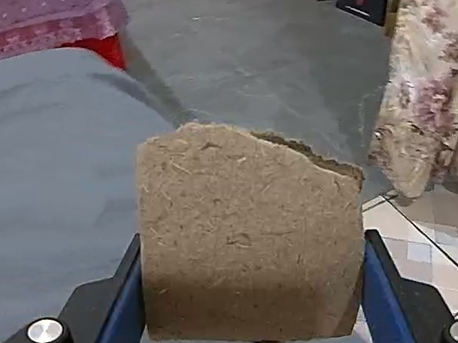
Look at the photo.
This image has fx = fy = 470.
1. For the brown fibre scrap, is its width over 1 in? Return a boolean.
true
